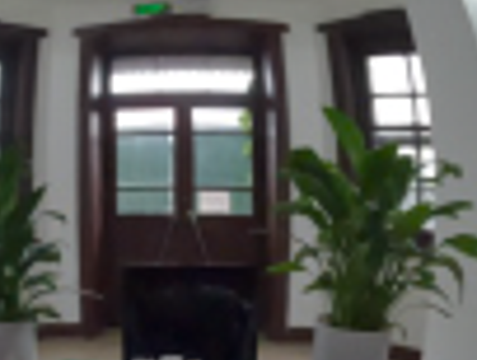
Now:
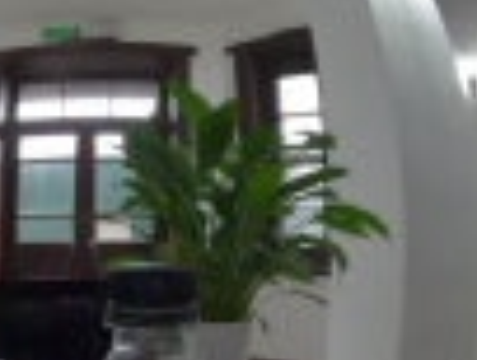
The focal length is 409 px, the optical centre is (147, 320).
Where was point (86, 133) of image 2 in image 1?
[183, 106]
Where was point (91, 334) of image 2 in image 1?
[232, 320]
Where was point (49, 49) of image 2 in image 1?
[140, 24]
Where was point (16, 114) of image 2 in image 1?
[110, 87]
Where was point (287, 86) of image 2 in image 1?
[377, 66]
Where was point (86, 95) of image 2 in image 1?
[180, 69]
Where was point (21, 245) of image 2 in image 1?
[121, 217]
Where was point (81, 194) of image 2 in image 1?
[181, 166]
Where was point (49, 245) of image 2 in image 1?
[149, 217]
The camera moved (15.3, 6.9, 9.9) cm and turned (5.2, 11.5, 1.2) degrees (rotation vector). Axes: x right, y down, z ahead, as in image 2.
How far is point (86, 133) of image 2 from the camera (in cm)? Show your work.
Same point in image 1: (183, 106)
Lens distortion: too large to triangulate
Estimated depth ~ 348.2 cm
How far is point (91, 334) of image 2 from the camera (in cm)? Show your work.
Same point in image 1: (232, 320)
Lens distortion: small
Without the rotation = (232, 320) rotated by (-5.2, -11.5, -1.2) degrees = (149, 356)
Shift in x = 149 - 91 = 58 px
Pixels from centre = 149 - 147 = 2 px
Depth = (focal length * move right - pixels from centre * move ahead) / shift = (409 * 15.3 - 2 * 9.9) / 58 = (6257.7 - 19.8) / 58 = 6237.9 / 58 = 107.5 cm
